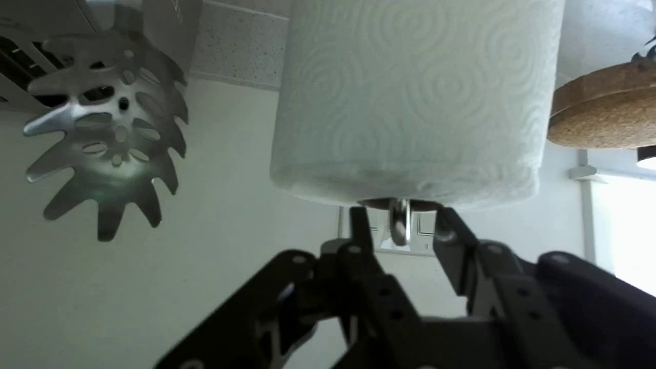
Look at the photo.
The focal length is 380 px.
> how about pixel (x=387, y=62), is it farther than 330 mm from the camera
no
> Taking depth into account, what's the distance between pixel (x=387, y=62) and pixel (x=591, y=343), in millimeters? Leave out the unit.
111
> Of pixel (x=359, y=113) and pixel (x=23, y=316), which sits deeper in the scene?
pixel (x=23, y=316)
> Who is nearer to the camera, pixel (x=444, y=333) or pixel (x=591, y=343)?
pixel (x=444, y=333)
